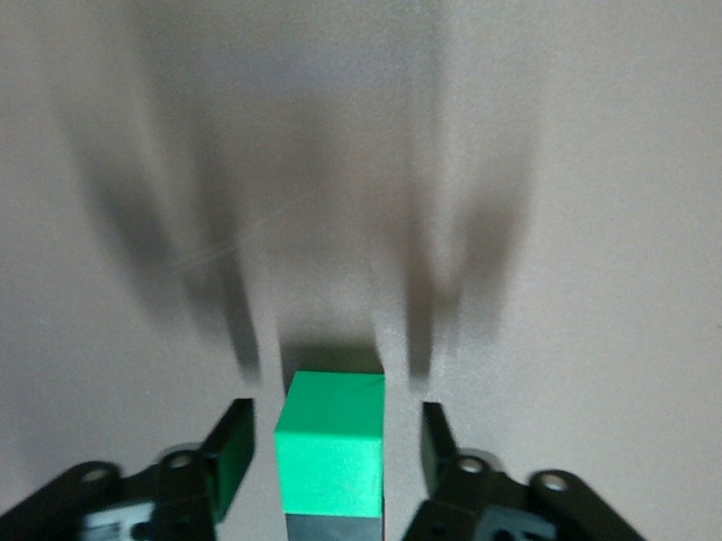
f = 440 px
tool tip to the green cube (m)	0.031
